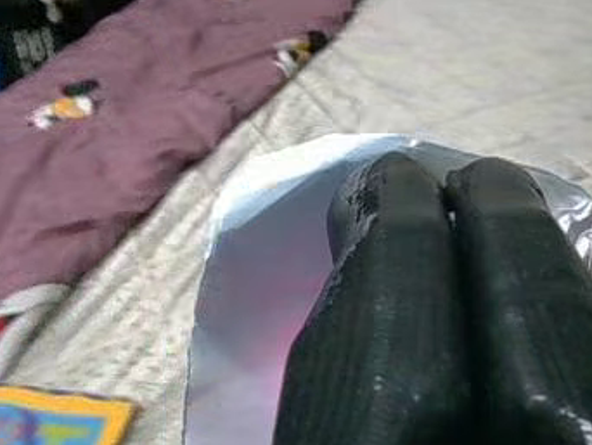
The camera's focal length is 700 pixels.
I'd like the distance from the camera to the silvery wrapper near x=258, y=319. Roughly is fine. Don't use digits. One hundred eight millimetres
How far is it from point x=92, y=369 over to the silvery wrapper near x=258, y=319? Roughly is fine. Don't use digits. Five hundred sixty-nine millimetres
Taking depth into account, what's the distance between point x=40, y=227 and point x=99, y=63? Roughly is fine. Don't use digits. Four hundred twenty-six millimetres
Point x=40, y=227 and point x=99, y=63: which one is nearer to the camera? Point x=40, y=227
